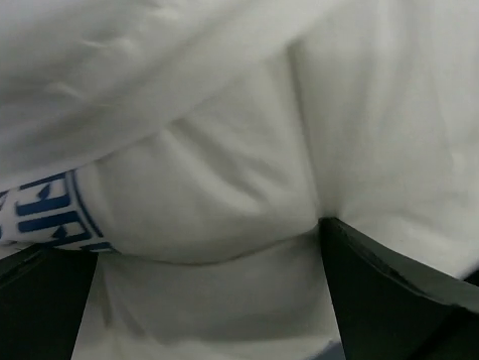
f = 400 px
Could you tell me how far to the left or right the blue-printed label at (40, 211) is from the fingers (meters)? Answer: left 0.048
